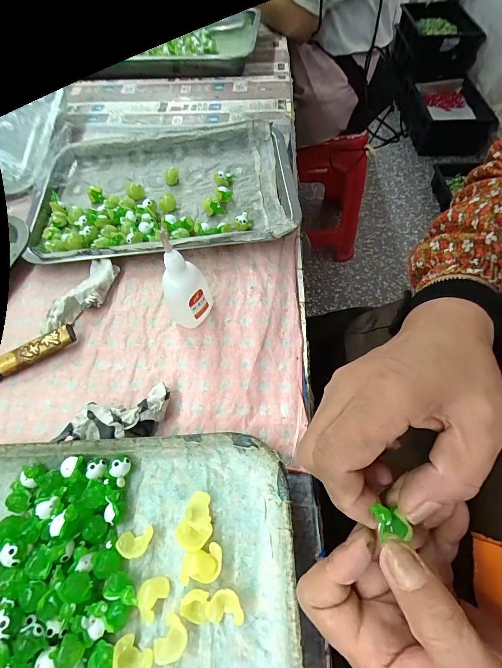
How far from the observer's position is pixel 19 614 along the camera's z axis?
19.1 cm

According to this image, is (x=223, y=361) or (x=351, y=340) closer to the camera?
(x=223, y=361)

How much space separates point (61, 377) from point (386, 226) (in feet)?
4.270

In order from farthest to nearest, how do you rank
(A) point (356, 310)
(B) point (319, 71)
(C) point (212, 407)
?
(B) point (319, 71)
(A) point (356, 310)
(C) point (212, 407)

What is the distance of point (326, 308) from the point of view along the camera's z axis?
3.785ft

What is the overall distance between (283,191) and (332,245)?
889 millimetres

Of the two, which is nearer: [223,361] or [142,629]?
[142,629]

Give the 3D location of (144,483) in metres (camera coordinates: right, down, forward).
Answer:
(-0.080, 0.113, 0.241)

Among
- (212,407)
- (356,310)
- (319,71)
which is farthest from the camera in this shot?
(319,71)

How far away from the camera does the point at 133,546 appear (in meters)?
0.220

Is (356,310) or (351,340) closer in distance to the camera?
(351,340)

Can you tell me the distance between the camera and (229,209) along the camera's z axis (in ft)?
1.262

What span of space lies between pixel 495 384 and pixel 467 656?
4.65 inches

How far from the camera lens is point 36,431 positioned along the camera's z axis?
0.271 m

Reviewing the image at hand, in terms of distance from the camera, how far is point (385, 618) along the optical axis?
0.167m

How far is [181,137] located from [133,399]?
1.155 ft

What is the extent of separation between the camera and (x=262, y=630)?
19.7 cm

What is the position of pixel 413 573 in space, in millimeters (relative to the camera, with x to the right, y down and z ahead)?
(77, 113, 151)

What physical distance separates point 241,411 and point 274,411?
0.093ft

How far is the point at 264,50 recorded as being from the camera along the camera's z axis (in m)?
0.574

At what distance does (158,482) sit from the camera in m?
0.242

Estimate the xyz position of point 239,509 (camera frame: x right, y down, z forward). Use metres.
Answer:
(-0.008, 0.126, 0.230)

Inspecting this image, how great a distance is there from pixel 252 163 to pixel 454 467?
40.2cm
